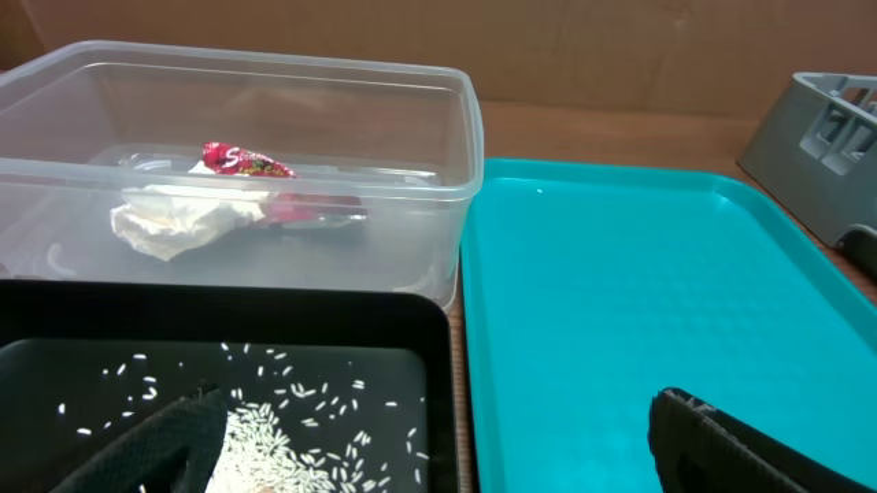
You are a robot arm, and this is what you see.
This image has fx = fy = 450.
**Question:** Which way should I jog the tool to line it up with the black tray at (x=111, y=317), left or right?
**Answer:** Left

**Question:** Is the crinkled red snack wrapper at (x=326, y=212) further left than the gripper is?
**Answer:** Yes

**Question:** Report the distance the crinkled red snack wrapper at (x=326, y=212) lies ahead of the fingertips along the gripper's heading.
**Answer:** 157 millimeters

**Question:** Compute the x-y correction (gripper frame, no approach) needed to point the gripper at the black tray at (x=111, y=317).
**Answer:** Left by 188 millimeters, down by 74 millimeters

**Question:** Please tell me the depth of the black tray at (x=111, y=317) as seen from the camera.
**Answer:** 252 millimeters

